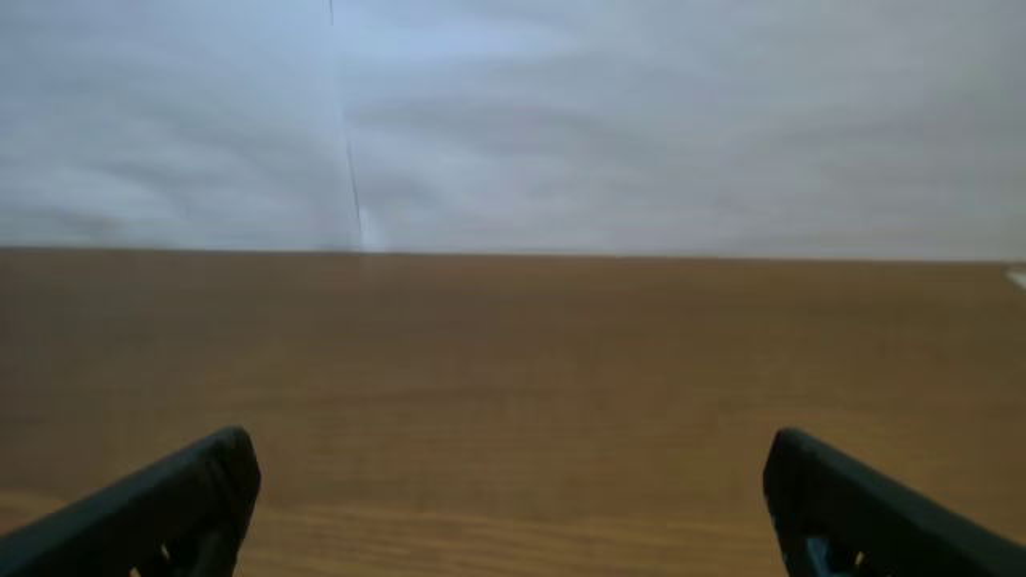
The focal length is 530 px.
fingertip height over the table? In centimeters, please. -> I'd estimate 19.5 cm.
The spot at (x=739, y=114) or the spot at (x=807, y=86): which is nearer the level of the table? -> It's the spot at (x=739, y=114).
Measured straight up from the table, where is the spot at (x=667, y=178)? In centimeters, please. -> Its height is 10.0 cm.
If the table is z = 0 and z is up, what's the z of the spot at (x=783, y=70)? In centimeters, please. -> Its height is 21.2 cm.
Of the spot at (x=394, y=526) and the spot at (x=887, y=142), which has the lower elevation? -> The spot at (x=394, y=526) is lower.
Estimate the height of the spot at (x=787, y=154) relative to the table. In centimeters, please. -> It's 12.8 cm up.
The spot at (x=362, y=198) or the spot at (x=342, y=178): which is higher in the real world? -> The spot at (x=342, y=178) is higher.
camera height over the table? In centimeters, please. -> The camera is at 26.7 cm.
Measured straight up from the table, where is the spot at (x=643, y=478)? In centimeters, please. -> Its height is 0.0 cm.
